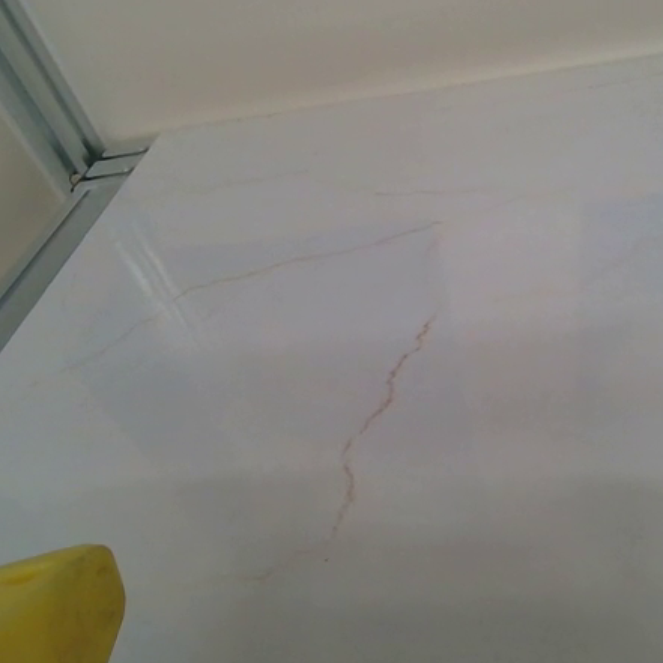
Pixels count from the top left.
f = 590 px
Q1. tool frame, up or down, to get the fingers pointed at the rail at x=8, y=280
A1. For pointing at the rail at x=8, y=280, the required vertical shift in the end effector's frame is down.

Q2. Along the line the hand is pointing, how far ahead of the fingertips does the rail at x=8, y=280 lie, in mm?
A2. The gripper's remaining advance to be level with the rail at x=8, y=280 is 274 mm.

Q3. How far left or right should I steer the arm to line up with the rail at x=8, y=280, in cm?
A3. I need to move sideways to line up with the rail at x=8, y=280, and the move is 24.9 cm to the left.

